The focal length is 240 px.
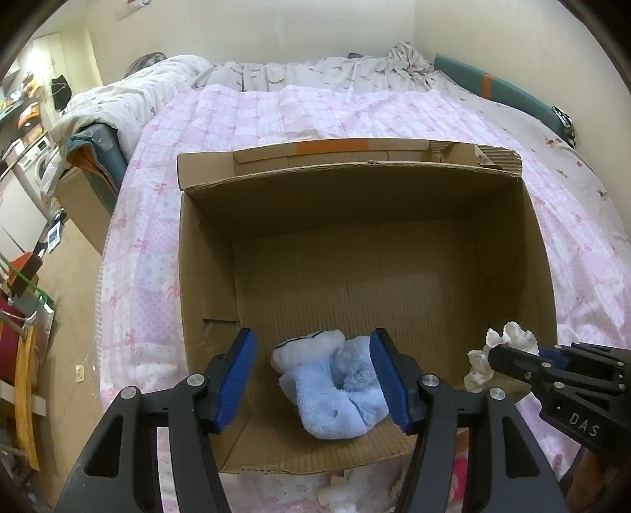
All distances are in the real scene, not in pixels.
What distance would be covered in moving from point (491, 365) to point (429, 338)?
8.6cm

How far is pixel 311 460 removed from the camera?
0.382 feet

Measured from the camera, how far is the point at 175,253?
0.970 feet

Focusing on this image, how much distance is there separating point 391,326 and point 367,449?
12.1 centimetres

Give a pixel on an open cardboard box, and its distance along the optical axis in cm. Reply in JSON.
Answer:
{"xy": [205, 253], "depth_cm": 16.2}

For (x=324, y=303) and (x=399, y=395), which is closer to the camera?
(x=399, y=395)

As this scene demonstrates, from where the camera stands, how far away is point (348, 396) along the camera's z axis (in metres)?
0.147

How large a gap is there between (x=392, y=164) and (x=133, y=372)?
31.9cm

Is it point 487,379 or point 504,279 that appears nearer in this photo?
point 487,379

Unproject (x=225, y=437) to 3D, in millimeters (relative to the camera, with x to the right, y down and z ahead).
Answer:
(-60, 115, 129)

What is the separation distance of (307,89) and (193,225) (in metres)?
0.751

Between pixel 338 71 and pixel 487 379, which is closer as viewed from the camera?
pixel 487 379

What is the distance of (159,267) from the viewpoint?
0.278 m

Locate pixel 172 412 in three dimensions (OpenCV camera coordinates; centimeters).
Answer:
(-4.4, 4.6, 5.7)

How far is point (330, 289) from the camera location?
0.228 m

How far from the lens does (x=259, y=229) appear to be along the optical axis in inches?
8.53

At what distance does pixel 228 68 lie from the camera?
675 millimetres

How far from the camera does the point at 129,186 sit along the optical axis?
1.049 ft
